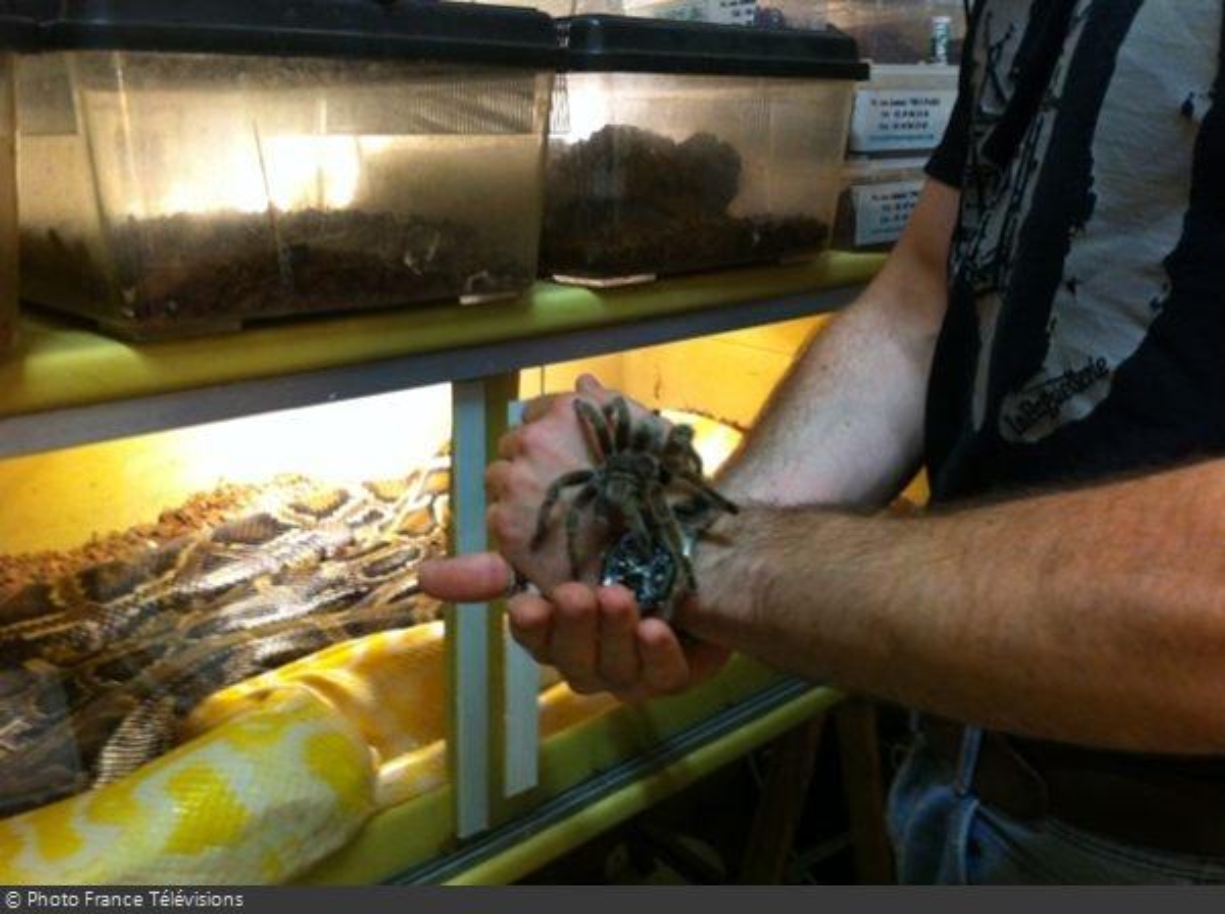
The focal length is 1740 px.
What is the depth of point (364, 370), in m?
1.48
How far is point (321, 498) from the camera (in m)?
2.00
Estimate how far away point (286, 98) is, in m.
1.39
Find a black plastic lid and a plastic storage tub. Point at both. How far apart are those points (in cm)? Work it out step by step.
Black plastic lid: pixel (705, 49), depth ≈ 162.9 cm
Plastic storage tub: pixel (693, 147), depth ≈ 168.2 cm
Gap across the image ≈ 8.3 cm
Depth gap = 168.2 - 162.9 = 5.3 cm
Distance = sqrt(gap across the image^2 + depth gap^2) = sqrt(8.3^2 + 5.3^2) = 9.8 cm
